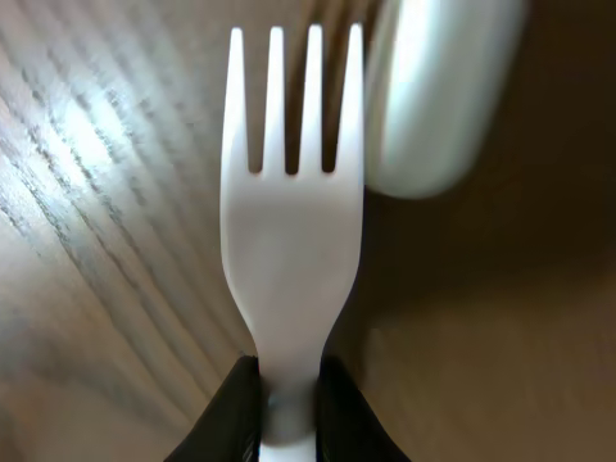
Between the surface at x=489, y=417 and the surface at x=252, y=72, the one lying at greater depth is the surface at x=489, y=417.
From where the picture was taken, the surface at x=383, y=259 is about 10.3cm away.
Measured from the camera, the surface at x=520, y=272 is 10.7cm away.
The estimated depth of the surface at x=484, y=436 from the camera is 13.3cm.
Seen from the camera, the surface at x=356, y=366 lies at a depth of 11.7cm.
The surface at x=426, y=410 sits 12.6cm from the camera.
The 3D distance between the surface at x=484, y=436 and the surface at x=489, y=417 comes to 0.9cm.
